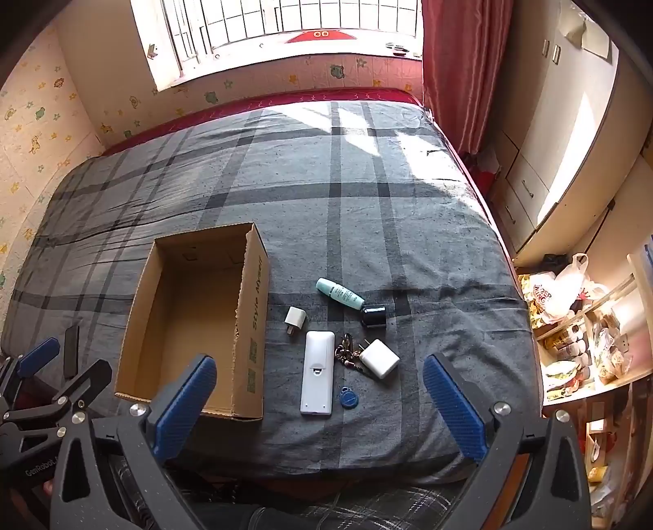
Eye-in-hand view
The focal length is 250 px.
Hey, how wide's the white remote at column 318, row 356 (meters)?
about 0.046 m
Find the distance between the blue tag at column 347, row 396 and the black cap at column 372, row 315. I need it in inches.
about 5.2 in
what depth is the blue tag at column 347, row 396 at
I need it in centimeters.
about 35.0 cm
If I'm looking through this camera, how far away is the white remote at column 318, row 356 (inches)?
about 14.9 in
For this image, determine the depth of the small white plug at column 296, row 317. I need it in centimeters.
about 40.4 cm
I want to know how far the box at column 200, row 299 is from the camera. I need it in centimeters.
about 45.6 cm
